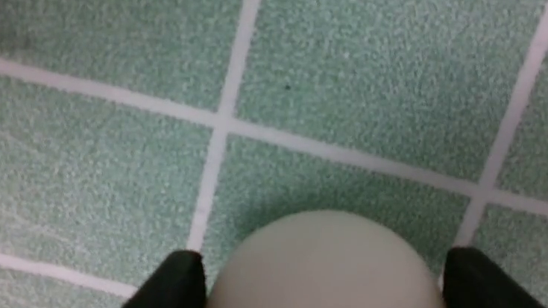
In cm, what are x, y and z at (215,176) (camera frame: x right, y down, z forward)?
(-1.1, 0.4, 13.4)

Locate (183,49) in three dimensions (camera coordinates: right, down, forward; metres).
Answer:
(-0.017, -0.019, 0.123)

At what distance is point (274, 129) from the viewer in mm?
129

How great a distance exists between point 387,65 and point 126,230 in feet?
0.21

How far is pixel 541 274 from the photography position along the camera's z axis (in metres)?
0.14

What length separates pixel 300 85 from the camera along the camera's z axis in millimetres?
125

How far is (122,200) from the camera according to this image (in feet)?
0.45

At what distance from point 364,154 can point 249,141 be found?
2.2 cm

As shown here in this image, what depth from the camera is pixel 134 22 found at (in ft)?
0.40

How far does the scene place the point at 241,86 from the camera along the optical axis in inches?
4.95

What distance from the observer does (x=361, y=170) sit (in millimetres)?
132

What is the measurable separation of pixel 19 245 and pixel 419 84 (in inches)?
3.47

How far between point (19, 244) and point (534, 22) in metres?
0.11

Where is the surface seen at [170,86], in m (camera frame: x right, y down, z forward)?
(-0.019, -0.013, 0.126)

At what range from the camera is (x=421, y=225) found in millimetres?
136

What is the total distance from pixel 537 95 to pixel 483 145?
13 mm

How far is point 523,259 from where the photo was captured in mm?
138
